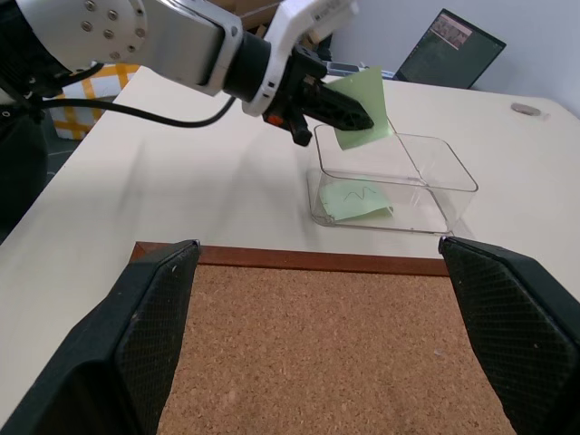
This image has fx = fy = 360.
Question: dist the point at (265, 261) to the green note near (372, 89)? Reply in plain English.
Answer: Estimated: 16.9 centimeters.

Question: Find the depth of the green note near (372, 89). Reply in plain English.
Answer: I'd say 29.7 centimeters.

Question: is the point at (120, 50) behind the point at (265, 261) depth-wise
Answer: No

